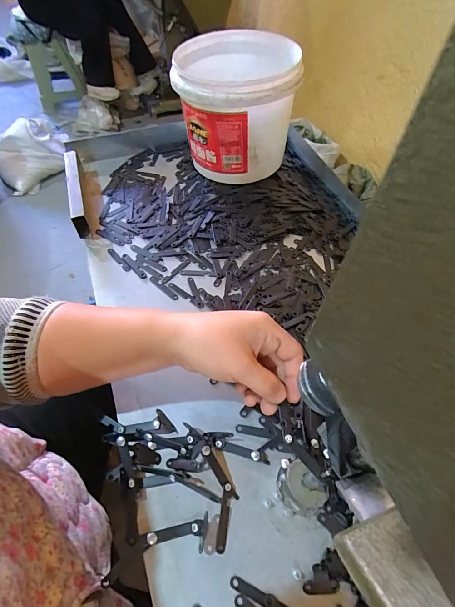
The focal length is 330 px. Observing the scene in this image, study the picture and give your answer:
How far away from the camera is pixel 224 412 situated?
1.108 ft

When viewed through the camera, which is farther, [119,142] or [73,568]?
[119,142]

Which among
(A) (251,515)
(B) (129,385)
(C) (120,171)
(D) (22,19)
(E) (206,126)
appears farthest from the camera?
(D) (22,19)

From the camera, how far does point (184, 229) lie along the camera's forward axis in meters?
0.491

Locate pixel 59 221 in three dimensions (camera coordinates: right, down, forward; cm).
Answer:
(-86.4, -42.3, 167.3)

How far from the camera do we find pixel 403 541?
0.444 ft

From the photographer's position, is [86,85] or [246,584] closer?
[246,584]

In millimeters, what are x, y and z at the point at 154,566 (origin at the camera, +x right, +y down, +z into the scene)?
(-60, 217, 268)

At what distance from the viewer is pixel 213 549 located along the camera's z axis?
0.275 m

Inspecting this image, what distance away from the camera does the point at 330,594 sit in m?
0.260

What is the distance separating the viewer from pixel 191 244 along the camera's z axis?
47.6cm

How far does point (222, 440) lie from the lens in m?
0.318

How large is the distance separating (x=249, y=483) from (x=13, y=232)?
180.4cm

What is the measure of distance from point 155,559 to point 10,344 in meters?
0.214

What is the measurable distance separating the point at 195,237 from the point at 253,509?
0.348m

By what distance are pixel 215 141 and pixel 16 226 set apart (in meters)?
1.598

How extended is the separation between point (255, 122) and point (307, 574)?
510 millimetres

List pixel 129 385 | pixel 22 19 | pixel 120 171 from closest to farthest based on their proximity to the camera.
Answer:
pixel 129 385 → pixel 120 171 → pixel 22 19

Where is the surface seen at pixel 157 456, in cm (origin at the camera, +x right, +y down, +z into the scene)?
(-6.7, 14.8, 31.5)

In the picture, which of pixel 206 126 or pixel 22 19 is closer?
pixel 206 126

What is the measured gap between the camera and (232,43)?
0.519 meters

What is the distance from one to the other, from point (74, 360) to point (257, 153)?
15.70 inches

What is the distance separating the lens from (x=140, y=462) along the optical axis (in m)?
0.305
